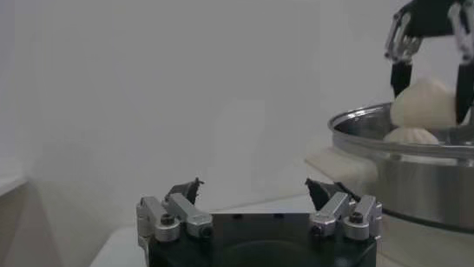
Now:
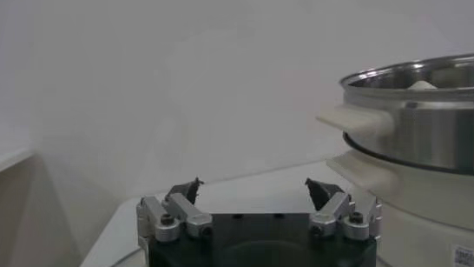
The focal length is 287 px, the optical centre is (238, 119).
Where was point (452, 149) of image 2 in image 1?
[436, 203]
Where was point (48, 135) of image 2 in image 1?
[42, 162]
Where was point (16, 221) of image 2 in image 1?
[4, 249]
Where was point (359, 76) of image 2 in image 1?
[348, 115]
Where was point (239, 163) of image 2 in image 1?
[233, 193]
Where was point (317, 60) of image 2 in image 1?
[311, 91]
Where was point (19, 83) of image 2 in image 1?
[16, 110]
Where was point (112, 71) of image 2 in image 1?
[108, 100]
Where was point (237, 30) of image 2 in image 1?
[232, 61]
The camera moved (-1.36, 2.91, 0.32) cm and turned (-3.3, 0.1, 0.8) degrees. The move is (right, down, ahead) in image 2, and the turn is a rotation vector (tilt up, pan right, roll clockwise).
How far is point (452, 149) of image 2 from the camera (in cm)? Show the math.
In image 1: (436, 203)
Lens distortion: small
Corrected for the turn = (436, 203) rotated by (3.3, -0.1, -0.8) degrees = (433, 183)
Shift in y = 183 - 149 = 34 px
Pixels from centre = 183 - 119 = 64 px
Depth = (focal length * move down - pixels from centre * move ahead) / shift = (287 * 2.91 - 64 * 0.32) / 34 = (835.17 - 20.48) / 34 = 814.69 / 34 = 24.0 cm
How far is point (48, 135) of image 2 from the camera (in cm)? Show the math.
In image 1: (42, 162)
Lens distortion: small
Corrected for the turn = (42, 162) rotated by (3.3, -0.1, -0.8) degrees = (43, 148)
Shift in y = 148 - 135 = 13 px
Pixels from centre = 148 - 119 = 29 px
Depth = (focal length * move down - pixels from centre * move ahead) / shift = (287 * 2.91 - 29 * 0.32) / 13 = (835.17 - 9.28) / 13 = 825.89 / 13 = 63.5 cm
